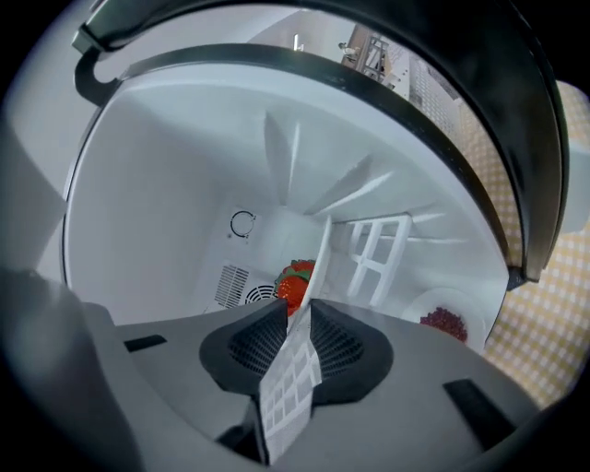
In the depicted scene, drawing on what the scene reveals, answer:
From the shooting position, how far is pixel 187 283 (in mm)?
180

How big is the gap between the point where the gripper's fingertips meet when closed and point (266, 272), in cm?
13.2

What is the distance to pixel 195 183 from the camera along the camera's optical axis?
12.7cm

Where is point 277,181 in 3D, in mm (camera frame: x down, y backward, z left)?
(-46, -115, 16)

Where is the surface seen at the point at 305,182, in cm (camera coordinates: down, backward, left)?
(-3.8, -9.7, -0.7)

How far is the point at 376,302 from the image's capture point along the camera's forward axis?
84 mm

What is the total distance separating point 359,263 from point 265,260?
16.0cm

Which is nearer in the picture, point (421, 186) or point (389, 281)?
point (421, 186)

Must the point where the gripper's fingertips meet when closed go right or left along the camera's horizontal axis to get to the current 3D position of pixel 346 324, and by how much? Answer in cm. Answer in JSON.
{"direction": "right", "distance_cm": 3.5}

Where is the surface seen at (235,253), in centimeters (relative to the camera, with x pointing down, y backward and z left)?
(3.1, -22.8, 10.3)

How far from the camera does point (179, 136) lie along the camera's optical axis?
0.235ft

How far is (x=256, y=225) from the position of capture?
8.94 inches

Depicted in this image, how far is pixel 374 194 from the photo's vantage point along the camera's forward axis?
0.09 m

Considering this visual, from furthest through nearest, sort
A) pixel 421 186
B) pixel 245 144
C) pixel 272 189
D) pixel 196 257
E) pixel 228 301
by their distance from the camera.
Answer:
pixel 228 301, pixel 196 257, pixel 272 189, pixel 245 144, pixel 421 186

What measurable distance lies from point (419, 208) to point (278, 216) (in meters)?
0.19

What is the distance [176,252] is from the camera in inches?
5.44

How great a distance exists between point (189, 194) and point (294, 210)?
0.14 meters

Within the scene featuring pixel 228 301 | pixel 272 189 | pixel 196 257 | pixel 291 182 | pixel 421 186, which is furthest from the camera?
pixel 228 301

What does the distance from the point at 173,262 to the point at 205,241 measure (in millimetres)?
69

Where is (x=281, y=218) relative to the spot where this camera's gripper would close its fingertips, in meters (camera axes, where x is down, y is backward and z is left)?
(-0.079, -0.121, 0.016)

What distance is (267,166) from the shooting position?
0.301ft

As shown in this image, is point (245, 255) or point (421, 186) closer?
point (421, 186)

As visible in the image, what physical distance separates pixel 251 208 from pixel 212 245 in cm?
9.3

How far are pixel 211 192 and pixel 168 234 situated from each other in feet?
0.26

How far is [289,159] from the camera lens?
2.89 inches

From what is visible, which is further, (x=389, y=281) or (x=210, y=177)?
(x=210, y=177)

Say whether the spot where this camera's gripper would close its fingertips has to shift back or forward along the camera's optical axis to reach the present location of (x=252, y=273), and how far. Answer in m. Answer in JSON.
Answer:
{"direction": "forward", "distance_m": 0.124}
